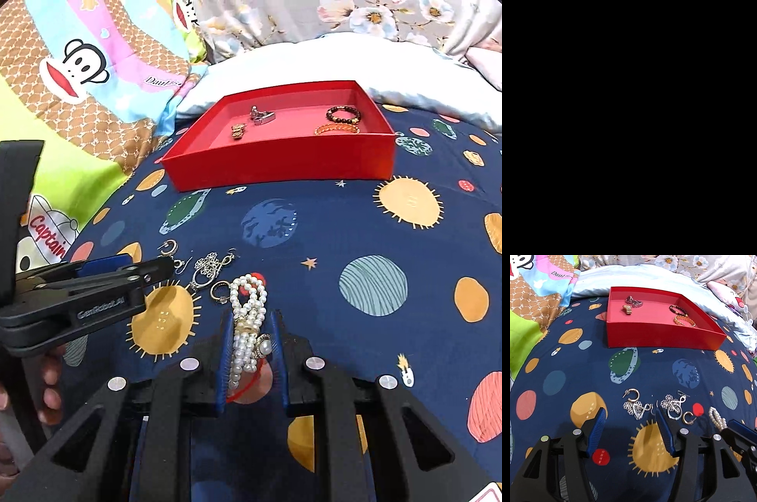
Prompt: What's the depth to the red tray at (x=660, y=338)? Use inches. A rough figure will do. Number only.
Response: 7

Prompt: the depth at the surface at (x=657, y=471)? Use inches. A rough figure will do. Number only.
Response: 4

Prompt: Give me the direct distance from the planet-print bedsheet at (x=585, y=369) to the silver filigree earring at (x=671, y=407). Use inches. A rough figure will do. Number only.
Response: 5

